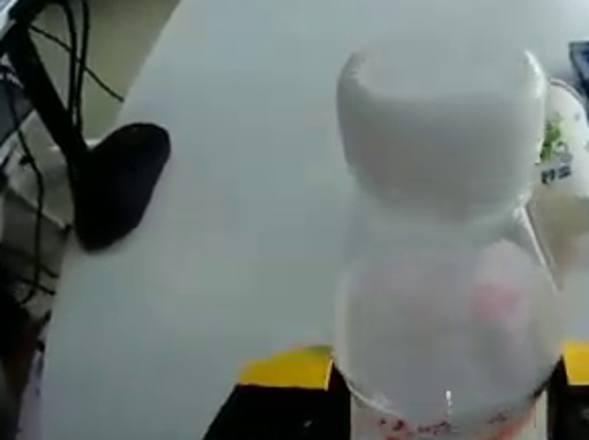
Q: Say whether pixel [170, 108] sits closer to the lens than pixel [587, 365] does.
(a) No
(b) Yes
A: (a)
Q: Say whether pixel [261, 123] sits closer to the lens than pixel [445, 278] does.
(a) Yes
(b) No
A: (b)
Q: Say whether pixel [571, 47] sits closer to the lens than pixel [215, 68] does.
(a) No
(b) Yes
A: (b)
Q: What's the depth of pixel [296, 94] in this frame?
(a) 216.4cm
(b) 33.1cm
(c) 115.8cm
(d) 61.9cm
A: (b)
